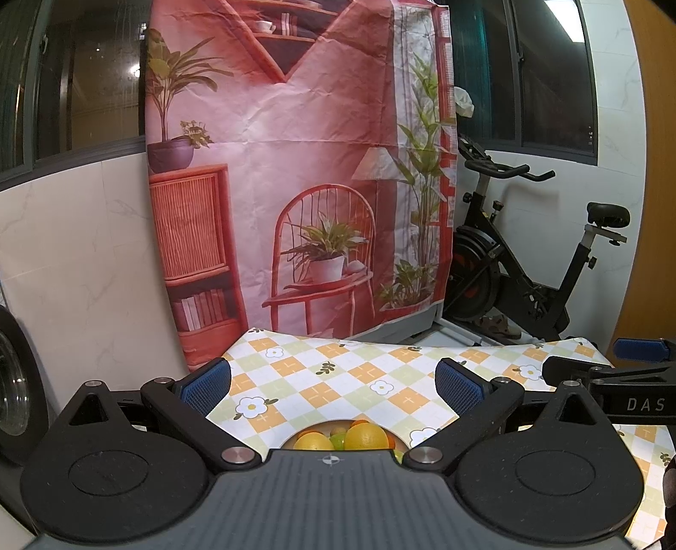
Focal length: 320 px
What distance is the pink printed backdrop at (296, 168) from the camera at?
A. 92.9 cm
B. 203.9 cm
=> A.
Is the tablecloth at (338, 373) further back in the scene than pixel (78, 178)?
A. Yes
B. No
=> B.
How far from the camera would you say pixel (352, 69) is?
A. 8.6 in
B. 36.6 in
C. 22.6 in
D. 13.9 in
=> B.
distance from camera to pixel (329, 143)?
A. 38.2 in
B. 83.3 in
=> A.
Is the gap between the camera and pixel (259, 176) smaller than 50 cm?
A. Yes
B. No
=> B.
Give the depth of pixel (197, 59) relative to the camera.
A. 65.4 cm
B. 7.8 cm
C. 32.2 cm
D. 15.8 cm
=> A.
